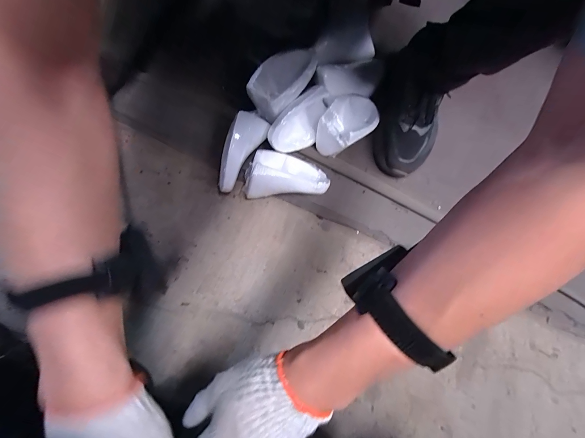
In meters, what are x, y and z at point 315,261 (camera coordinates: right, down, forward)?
(0.043, 0.080, 0.540)

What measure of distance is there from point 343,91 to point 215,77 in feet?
0.89

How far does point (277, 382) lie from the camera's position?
0.23 m

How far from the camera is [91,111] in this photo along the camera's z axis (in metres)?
0.23

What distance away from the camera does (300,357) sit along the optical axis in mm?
226

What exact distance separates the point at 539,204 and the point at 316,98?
444mm

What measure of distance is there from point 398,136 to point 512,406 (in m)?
0.50

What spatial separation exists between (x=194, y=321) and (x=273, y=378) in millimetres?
329

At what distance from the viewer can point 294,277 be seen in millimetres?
531

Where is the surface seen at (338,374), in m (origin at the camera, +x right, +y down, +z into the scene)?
(0.034, 0.115, 0.215)

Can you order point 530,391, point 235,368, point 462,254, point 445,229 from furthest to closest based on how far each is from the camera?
point 530,391 > point 235,368 > point 445,229 > point 462,254

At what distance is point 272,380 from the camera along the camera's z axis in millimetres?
232

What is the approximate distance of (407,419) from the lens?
1.617ft

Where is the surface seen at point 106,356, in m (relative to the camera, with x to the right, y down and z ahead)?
(-0.135, 0.099, 0.210)

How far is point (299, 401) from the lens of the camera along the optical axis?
222mm

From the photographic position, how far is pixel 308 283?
53.1cm

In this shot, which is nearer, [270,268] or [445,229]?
[445,229]

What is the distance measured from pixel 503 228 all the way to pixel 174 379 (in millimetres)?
521

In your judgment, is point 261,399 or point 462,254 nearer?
point 462,254

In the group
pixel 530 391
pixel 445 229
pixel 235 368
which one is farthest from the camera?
pixel 530 391

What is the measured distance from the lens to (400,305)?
0.20 meters

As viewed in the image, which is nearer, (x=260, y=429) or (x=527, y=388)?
(x=260, y=429)

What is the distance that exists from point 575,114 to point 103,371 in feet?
1.13
